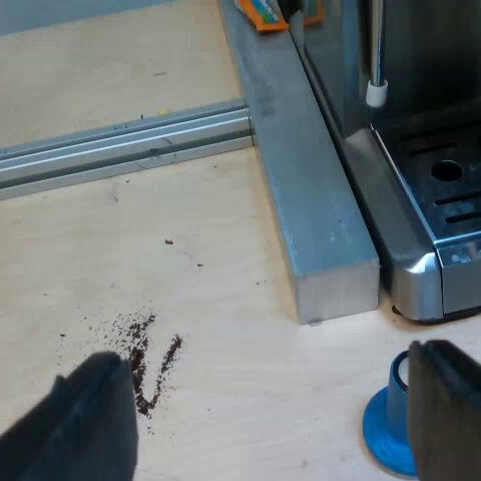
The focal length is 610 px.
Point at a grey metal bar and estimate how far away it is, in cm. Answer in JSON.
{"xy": [314, 190], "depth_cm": 39.6}
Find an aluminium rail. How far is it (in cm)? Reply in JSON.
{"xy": [99, 151], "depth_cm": 49.5}
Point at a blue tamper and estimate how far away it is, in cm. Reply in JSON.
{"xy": [392, 426], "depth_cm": 30.5}
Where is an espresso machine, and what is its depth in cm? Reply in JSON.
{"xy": [470, 180], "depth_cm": 37.5}
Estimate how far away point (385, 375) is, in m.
0.36
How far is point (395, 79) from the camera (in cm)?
40.2
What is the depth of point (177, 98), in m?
0.57
